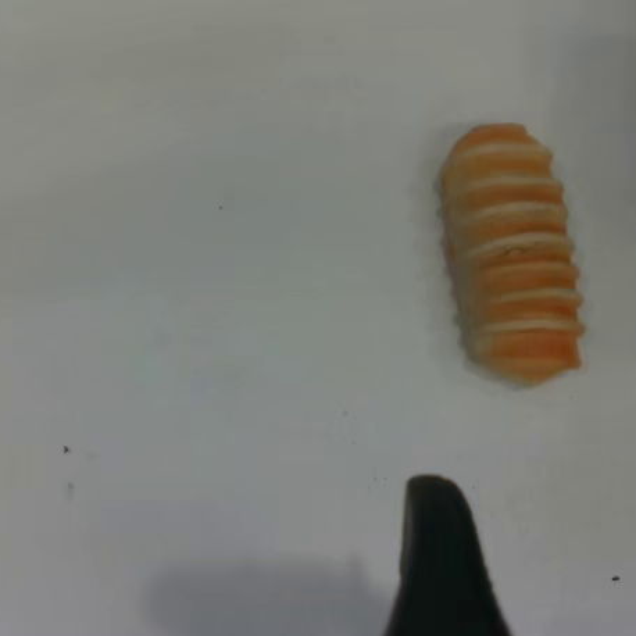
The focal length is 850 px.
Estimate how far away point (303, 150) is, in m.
0.484
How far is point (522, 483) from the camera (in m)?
0.436
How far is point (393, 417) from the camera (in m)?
0.448
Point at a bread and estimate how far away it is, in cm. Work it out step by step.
Location: (508, 246)
Opposite edges: (488, 125), (533, 382)
Size in the image = sqrt((533 - 488)^2 + (382 - 125)^2) = 261 px
Actual size ≈ 13.7 cm
Distance = focal length * actual size / size in the image = 850 * 13.7 / 261 = 44.6 cm
